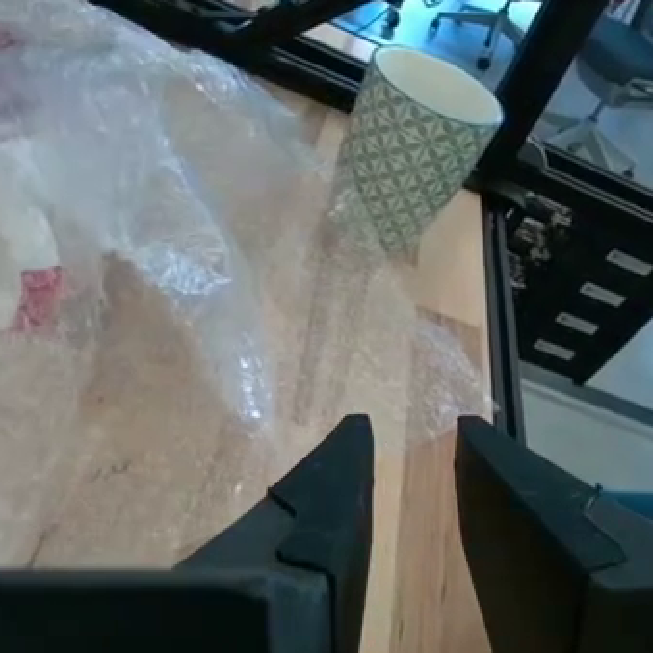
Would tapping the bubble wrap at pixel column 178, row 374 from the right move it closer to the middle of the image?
no
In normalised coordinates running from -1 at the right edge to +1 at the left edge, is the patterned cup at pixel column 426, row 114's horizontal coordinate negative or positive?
negative
